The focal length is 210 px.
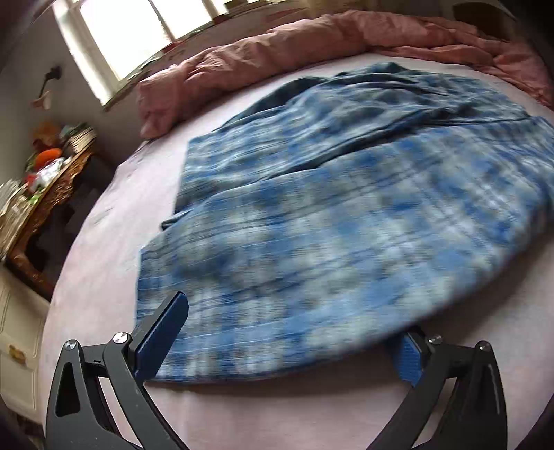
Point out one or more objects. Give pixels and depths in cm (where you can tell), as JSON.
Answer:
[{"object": "blue plaid shirt", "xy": [329, 215], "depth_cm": 14.0}, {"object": "carved wooden desk", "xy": [52, 194]}, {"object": "window", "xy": [139, 38]}, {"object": "bed", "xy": [104, 242], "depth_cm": 27.7}, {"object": "rumpled pink duvet", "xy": [277, 55], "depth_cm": 53.0}]

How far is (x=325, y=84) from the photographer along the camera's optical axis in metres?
0.265

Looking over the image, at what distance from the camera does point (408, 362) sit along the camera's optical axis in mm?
63

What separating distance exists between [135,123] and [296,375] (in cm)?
129.0

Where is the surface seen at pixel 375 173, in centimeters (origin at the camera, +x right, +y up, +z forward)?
(7.3, 4.2, 13.8)

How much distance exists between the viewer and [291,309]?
4.26 inches

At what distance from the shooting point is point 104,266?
22.7cm

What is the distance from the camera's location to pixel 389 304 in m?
0.086

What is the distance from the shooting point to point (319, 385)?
83 mm

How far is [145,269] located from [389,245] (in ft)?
0.601

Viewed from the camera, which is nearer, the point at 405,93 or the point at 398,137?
the point at 398,137

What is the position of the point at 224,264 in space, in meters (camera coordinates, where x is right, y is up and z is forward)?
(-0.034, -0.022, 0.137)

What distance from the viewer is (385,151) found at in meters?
0.144

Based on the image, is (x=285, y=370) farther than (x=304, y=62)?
No

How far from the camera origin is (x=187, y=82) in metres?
0.533

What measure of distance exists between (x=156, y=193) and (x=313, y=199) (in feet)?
0.860

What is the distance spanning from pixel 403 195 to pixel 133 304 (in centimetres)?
24.1

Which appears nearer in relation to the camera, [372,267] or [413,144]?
[372,267]
